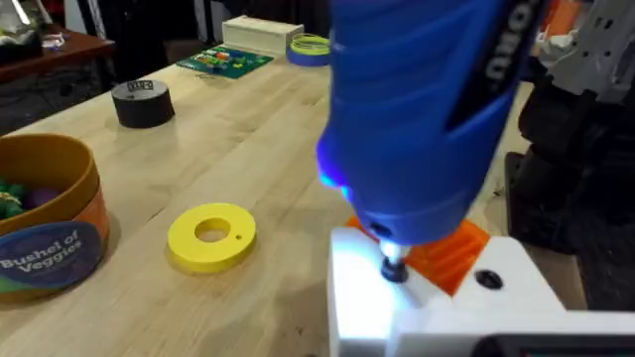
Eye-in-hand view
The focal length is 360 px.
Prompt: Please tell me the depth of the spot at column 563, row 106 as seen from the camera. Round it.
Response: 36 centimetres

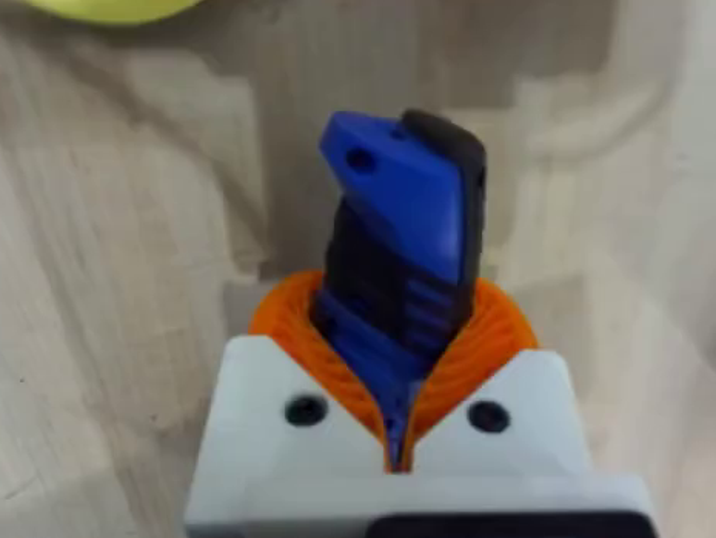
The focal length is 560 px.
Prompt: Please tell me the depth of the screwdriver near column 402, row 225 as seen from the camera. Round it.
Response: 15 centimetres

